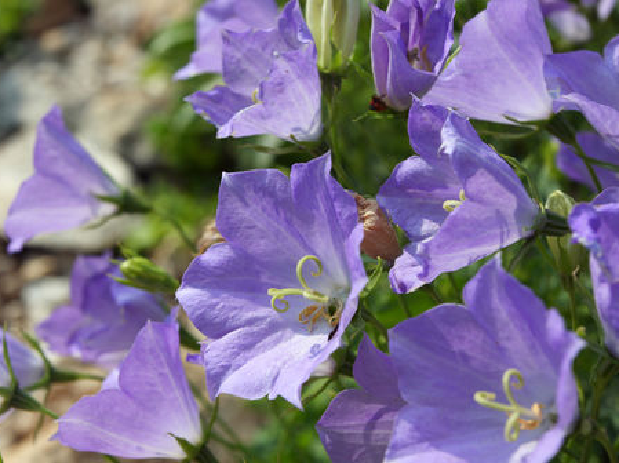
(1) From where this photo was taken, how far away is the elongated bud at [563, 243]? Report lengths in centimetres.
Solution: 21.7
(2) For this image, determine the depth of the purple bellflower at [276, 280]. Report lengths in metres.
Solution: 0.233
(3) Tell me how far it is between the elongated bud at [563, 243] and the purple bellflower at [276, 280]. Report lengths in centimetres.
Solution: 4.8
